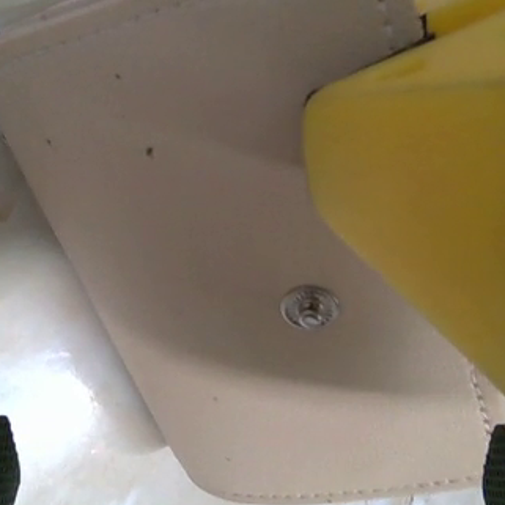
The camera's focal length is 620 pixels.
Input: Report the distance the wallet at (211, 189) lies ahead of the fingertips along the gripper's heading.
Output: 17 mm
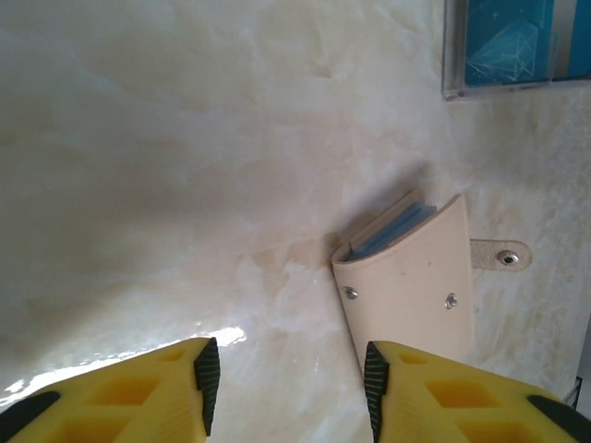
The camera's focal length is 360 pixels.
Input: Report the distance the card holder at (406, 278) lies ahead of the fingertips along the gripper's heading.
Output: 70 mm
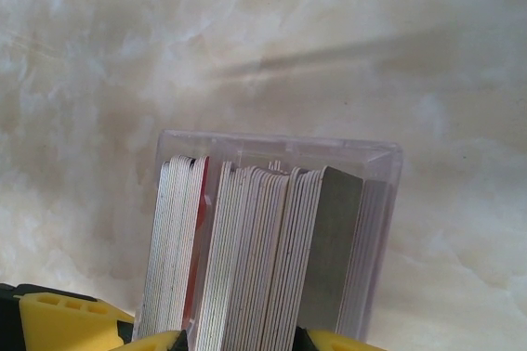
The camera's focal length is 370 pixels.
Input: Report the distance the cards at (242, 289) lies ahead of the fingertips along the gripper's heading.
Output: 20 mm
